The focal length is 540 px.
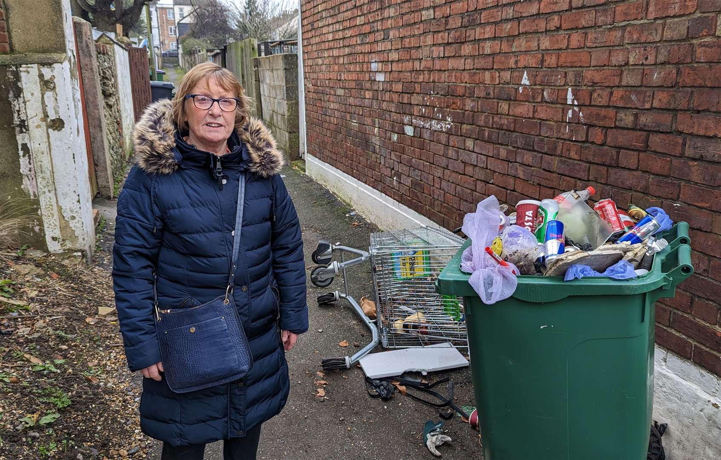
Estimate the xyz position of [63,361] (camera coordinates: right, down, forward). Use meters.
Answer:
(-1.81, 0.80, 3.32)

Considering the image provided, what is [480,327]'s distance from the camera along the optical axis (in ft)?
6.28

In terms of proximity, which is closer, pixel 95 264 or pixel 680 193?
pixel 680 193

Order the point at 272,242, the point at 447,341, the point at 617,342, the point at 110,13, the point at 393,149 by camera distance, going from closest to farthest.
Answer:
the point at 617,342 < the point at 272,242 < the point at 447,341 < the point at 393,149 < the point at 110,13

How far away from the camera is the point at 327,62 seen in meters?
7.70

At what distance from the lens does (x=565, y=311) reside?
177cm

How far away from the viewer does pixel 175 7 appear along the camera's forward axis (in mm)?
74625

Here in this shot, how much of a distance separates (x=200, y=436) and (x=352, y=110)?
5401 millimetres

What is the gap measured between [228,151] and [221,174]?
0.16 meters

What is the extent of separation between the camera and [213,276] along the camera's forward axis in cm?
195

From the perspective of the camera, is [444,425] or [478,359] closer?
[478,359]

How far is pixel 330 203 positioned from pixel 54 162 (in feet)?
12.2

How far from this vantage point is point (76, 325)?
3801 millimetres

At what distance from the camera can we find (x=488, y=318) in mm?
1874

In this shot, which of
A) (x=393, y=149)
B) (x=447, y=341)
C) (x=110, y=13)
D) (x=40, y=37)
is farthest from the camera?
(x=110, y=13)

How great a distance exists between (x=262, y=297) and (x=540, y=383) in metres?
1.05

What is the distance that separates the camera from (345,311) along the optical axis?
446 centimetres

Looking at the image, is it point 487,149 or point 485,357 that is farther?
point 487,149

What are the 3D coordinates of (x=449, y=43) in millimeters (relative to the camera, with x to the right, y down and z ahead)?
(722, -1512, 4398)

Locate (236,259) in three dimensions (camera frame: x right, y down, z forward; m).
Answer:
(-0.45, 0.11, 1.98)

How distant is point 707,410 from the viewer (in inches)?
95.6

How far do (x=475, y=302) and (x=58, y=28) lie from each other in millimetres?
4377

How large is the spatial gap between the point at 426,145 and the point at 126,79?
27.7 ft
